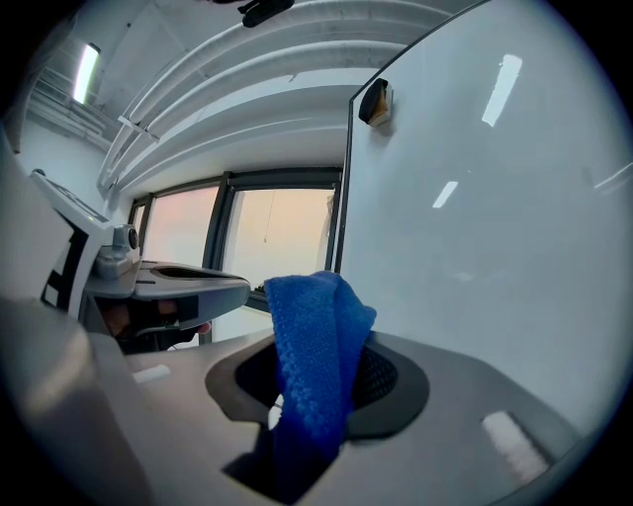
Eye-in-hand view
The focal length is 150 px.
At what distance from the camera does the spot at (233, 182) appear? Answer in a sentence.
Relative to the camera, the spot at (233, 182) sits at a depth of 96.5cm.
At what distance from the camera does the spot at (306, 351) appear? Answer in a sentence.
Relative to the camera, the spot at (306, 351) sits at a depth of 6.6cm.
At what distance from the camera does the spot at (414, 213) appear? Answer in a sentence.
Relative to the camera, the spot at (414, 213) sits at a depth of 17.2cm.
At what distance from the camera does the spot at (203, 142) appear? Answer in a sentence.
Relative to the camera, the spot at (203, 142) sits at a depth of 70.9cm.
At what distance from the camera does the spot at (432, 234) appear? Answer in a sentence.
Relative to the camera, the spot at (432, 234) sits at a depth of 14.8cm.
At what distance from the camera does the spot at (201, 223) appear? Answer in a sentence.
Relative to the camera, the spot at (201, 223) sits at a depth of 106.4cm.
